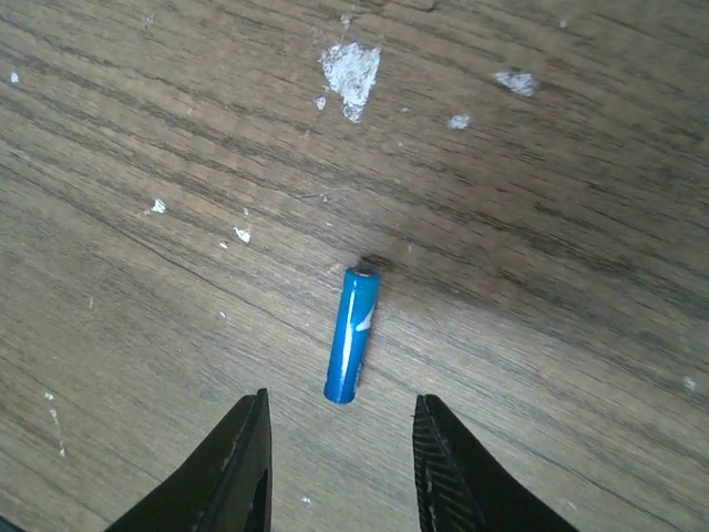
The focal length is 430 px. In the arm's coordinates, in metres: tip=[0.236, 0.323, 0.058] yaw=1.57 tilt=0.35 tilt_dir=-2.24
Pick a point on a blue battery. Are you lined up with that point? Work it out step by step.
Blue battery: pixel (360, 288)
Spot straight below the gripper: (396, 347)
Gap right in the image ≈ -0.009 m
Gap up in the image ≈ 0.021 m
Image right, in the arm's axes = (cos(yaw), sin(yaw)) = (cos(1.57), sin(1.57)) = (0.001, 1.000)
Image up, in the arm's axes = (-sin(yaw), cos(yaw)) = (-1.000, 0.001)
Move = gap right * image right + gap up * image up = -0.009 * (0.001, 1.000) + 0.021 * (-1.000, 0.001) = (-0.021, -0.009) m
Goal = tip + move = (0.236, 0.323) + (-0.021, -0.009) = (0.215, 0.314) m
Distance to move = sqrt((-0.021)^2 + (-0.009)^2) = 0.023 m
Lined up (within 0.02 m)? 0.023 >= 0.02, so no
